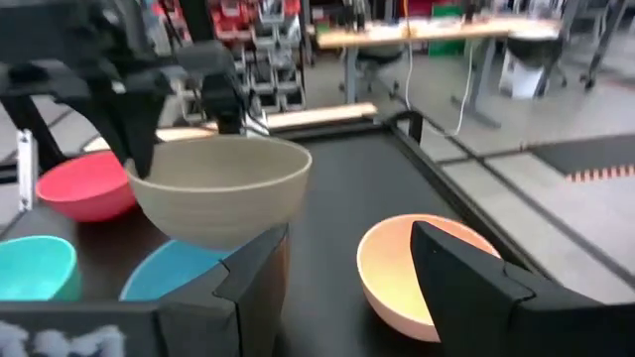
Depth estimate for the spot at x=278, y=71, please.
The range from the camera to the spot at x=278, y=71 is 2393 millimetres.
Give the pixel coordinates of the peach-orange bowl.
x=398, y=263
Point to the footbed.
I don't see the footbed anywhere in the frame.
Say the depth of the spot at x=144, y=177.
In this image, the depth of the spot at x=144, y=177 is roughly 274 millimetres.
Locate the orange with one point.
This photo doesn't show any orange.
